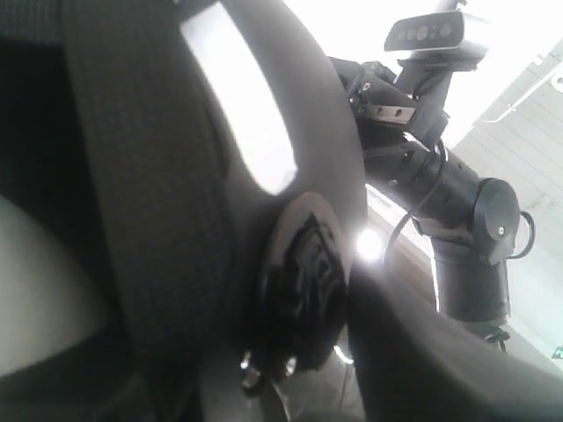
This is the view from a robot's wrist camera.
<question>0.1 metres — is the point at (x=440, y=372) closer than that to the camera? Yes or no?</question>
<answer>yes</answer>
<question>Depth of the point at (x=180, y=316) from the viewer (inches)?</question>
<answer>2.7 inches</answer>
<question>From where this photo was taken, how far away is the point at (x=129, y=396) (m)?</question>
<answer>0.053 metres</answer>
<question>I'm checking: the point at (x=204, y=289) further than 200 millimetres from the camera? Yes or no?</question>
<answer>no</answer>
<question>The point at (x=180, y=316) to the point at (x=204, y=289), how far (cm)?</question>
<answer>0.6 centimetres</answer>
